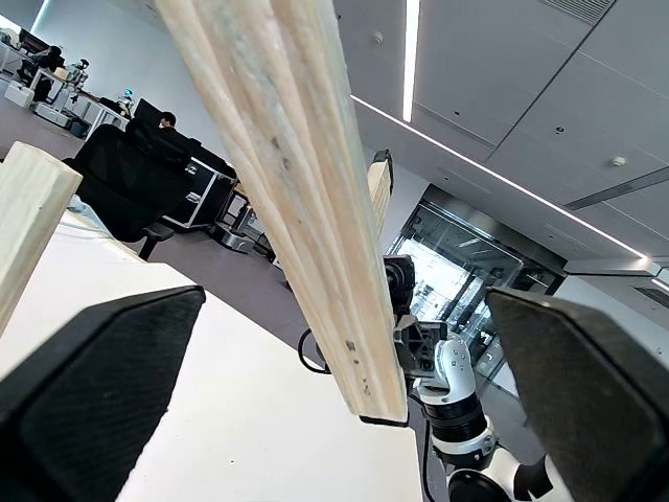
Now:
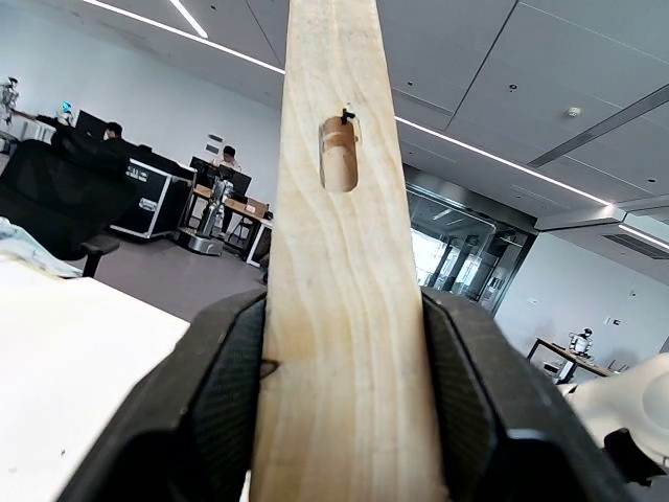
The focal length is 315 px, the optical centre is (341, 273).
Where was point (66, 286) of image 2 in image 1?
[146, 267]
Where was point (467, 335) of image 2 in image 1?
on the gripper
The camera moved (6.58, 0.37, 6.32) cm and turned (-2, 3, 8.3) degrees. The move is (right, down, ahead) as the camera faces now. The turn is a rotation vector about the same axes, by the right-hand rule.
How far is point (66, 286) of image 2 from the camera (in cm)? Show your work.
In image 1: (146, 267)
Lens distortion: small
With the camera's turn undone = (146, 267) rotated by (2, -3, -8.3) degrees = (123, 286)
Disparity in x = 123 − 66 = 57 px
Pixels from centre = 123 − 341 = -218 px
Depth = (focal length × move right − pixels from centre × move ahead) / disparity = (315 × 6.58 − (-218) × 6.32) / 57 = (2072.7 − (-1377.76)) / 57 = 3450.46 / 57 = 60.5 cm
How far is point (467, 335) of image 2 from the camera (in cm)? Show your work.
In image 1: it moves with the camera, so can't triangulate
Estimated depth ≈ 6.4 cm
